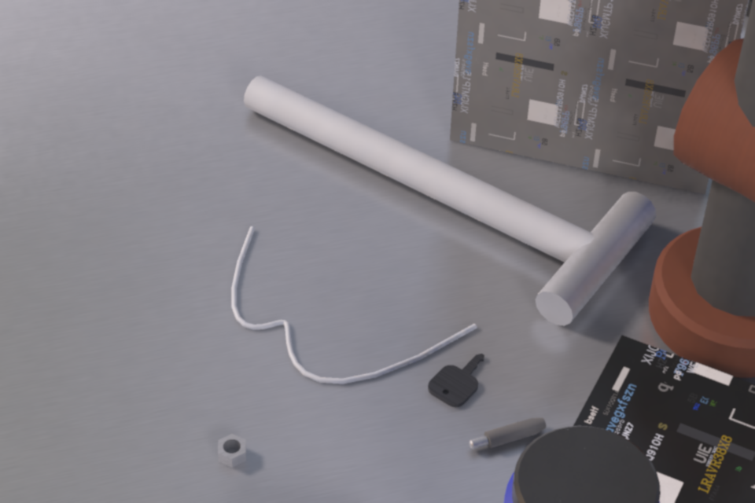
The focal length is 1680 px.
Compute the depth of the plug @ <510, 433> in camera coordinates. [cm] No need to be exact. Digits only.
99

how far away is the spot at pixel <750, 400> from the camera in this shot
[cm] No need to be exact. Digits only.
99

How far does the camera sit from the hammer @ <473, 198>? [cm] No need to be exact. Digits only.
110

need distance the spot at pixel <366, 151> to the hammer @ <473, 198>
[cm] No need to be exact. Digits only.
8

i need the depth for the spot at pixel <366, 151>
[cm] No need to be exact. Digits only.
114

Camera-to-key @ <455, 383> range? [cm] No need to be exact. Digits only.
102

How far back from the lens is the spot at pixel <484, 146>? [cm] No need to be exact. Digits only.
117

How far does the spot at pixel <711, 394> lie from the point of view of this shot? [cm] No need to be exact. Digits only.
99

